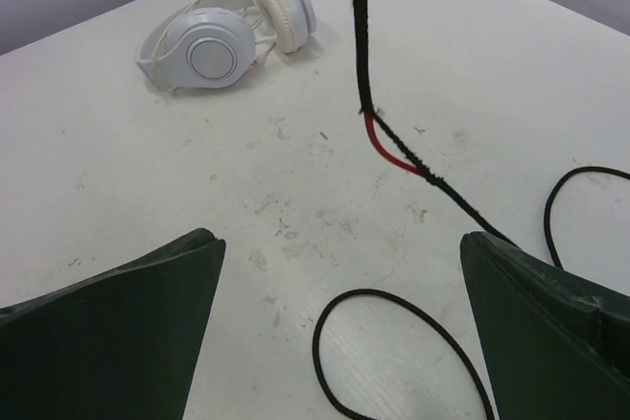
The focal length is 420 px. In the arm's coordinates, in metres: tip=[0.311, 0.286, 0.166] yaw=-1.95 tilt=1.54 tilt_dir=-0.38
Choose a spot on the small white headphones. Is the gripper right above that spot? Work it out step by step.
Small white headphones: pixel (198, 51)
Where the gripper would land: (358, 367)
Error right in the picture ≈ -0.152 m
Error up in the picture ≈ 0.283 m
Picture right, in the arm's axes = (cos(yaw), sin(yaw)) = (cos(-1.95), sin(-1.95)) = (-0.370, -0.929)
Picture up, in the arm's axes = (-sin(yaw), cos(yaw)) = (0.929, -0.370)
Move = error right × picture right + error up × picture up = -0.152 × (-0.370, -0.929) + 0.283 × (0.929, -0.370) = (0.319, 0.036) m
Goal = tip + move = (0.311, 0.286) + (0.319, 0.036) = (0.630, 0.322) m
Length of the move = √(0.319² + 0.036²) = 0.321 m
Lined up (within 0.02 m)? 0.321 ≥ 0.02, so no
